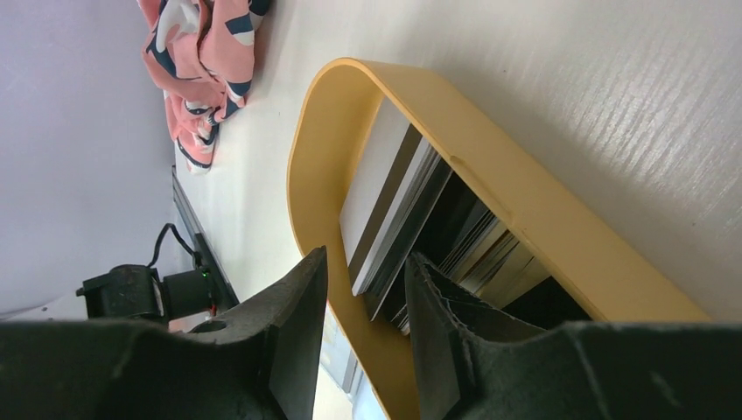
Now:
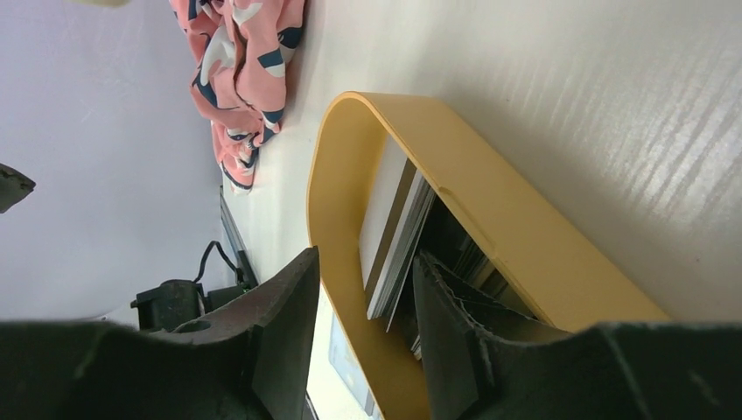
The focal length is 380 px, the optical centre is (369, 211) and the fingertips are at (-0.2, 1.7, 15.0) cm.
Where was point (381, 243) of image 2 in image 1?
[370, 219]
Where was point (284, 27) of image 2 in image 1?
out of view
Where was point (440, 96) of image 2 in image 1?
[433, 68]
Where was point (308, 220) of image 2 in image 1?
[288, 200]
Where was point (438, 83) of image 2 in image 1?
[429, 54]
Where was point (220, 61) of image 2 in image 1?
[179, 26]
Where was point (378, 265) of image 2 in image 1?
[366, 243]
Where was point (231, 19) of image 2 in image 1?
out of view
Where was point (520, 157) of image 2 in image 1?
[516, 128]
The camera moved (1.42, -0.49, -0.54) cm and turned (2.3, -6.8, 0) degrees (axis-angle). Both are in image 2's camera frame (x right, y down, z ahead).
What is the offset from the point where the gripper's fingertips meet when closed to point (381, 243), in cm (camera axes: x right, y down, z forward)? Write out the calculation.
Match in image 1: (370, 219)
Lens distortion: small
Without the rotation = (370, 219) rotated by (-2.3, 6.8, 0) degrees = (415, 234)
Shift in x = 415 - 381 = 34 px
Pixels from centre = 415 - 369 = 46 px
Depth = (focal length · move right - pixels from centre · move ahead) / shift = (380 · 1.42 - 46 · (-0.54)) / 34 = (539.6 - (-24.84)) / 34 = 564.44 / 34 = 16.6 cm
Right of the camera = (x - centre x) · depth / focal length = (381 - 369) · 16.6 / 380 = 0.5 cm
Down from the camera = (y - centre y) · depth / focal length = (243 - 211) · 16.6 / 380 = 1.4 cm
Offset = (right, down, depth) - fingertips = (0.5, 1.4, 16.6) - (-0.2, 1.7, 15.0) = (0.7, -0.3, 1.6) cm
Would the fingertips close on that exact spot? maybe
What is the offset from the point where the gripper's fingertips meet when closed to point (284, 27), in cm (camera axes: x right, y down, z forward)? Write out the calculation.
Match in image 1: out of view, so can't triangulate
Depth ≈ 27.0 cm
Right of the camera = (x - centre x) · depth / focal length = (284 - 369) · 27.0 / 380 = -6.0 cm
Down from the camera = (y - centre y) · depth / focal length = (27 - 211) · 27.0 / 380 = -13.1 cm
Offset = (right, down, depth) - fingertips = (-6.0, -13.1, 27.0) - (-0.2, 1.7, 15.0) = (-5.8, -14.8, 12.0) cm
Would the fingertips close on that exact spot? no
